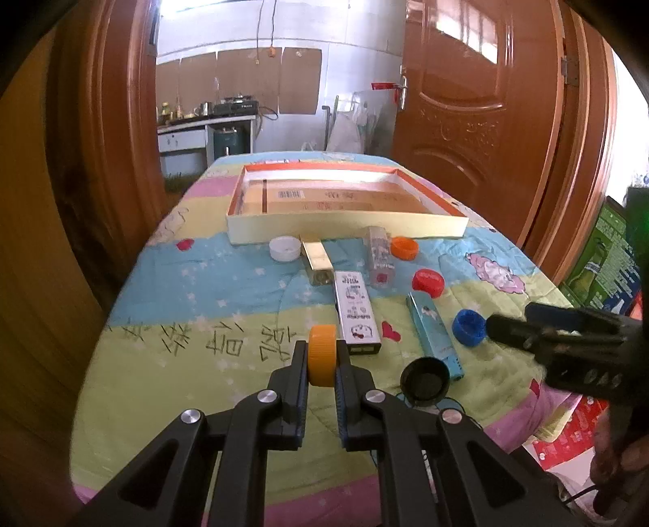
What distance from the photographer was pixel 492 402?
0.12 meters

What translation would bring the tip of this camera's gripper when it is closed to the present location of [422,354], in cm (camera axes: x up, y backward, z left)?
(-1.5, -3.0, -7.0)

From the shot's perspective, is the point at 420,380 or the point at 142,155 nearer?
the point at 420,380

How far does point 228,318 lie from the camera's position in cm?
16.9

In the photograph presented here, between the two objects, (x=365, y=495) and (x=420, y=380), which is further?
(x=420, y=380)

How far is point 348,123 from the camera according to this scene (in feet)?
4.49

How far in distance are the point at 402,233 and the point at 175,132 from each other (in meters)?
1.77

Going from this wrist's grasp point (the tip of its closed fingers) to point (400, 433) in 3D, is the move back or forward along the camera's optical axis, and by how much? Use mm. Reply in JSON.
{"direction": "back", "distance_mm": 70}

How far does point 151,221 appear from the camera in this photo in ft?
0.85

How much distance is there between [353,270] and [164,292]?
0.17 meters

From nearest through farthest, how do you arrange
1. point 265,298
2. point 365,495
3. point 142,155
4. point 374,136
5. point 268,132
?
point 365,495 < point 265,298 < point 142,155 < point 374,136 < point 268,132

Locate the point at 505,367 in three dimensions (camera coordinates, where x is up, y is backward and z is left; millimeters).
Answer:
(-65, -147, -143)

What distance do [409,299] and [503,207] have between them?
63.1 cm

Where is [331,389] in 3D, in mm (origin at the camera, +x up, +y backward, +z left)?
(-62, -136, -5)

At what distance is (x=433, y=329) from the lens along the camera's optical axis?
0.17 m

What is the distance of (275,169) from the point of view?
407 mm

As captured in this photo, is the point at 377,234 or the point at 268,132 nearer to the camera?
the point at 377,234

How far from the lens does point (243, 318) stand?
0.563ft

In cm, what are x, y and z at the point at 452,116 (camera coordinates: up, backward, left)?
(60.1, -65.6, -46.7)

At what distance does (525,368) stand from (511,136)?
0.68 metres

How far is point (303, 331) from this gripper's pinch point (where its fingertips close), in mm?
41

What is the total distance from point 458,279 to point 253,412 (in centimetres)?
23.1

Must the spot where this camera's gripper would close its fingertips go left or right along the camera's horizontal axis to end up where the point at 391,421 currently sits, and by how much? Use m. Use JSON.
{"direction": "right", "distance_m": 0.022}

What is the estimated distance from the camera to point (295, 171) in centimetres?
41.7

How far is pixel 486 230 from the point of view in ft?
1.15

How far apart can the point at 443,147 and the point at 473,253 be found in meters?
0.72

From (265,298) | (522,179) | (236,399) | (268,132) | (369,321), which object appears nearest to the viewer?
(236,399)
